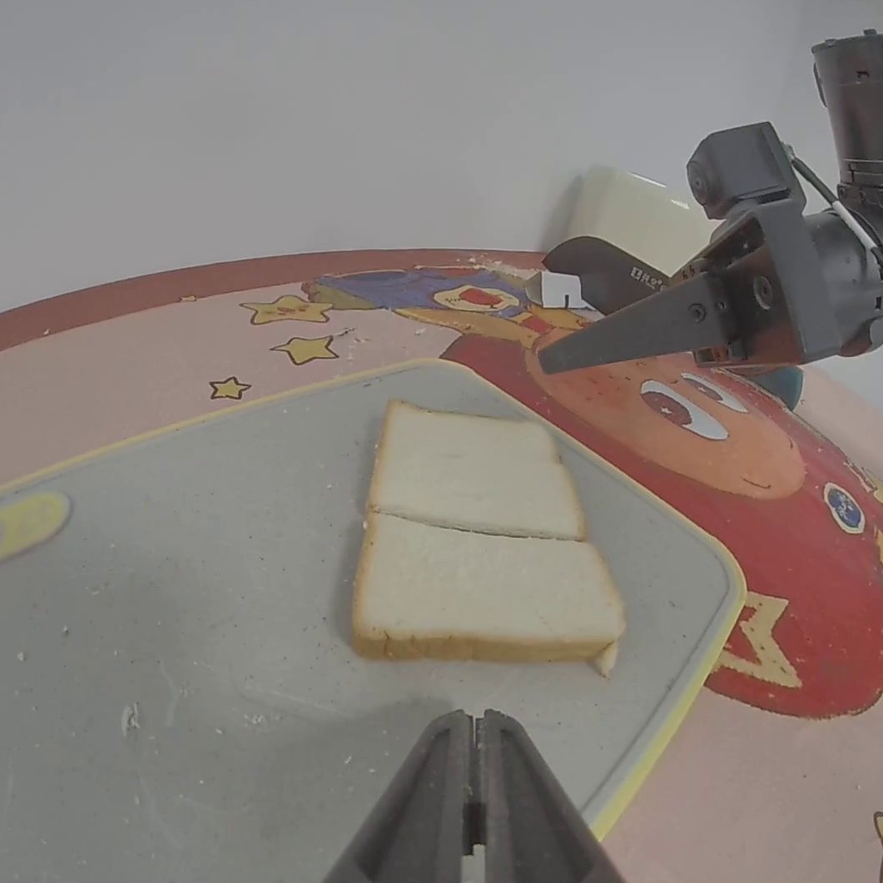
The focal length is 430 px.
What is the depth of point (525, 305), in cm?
38.8
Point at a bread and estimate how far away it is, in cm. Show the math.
Location: (490, 475)
Edge pixels: (377, 457), (574, 488)
Apparent span = sqrt((574 - 377)^2 + (488 - 457)^2) = 199 px
Real span ≈ 7.4 cm
Depth = focal length * real span / apparent span = 430 * 7.4 / 199 = 16.0 cm
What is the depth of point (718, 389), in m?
0.335
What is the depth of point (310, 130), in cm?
31.9
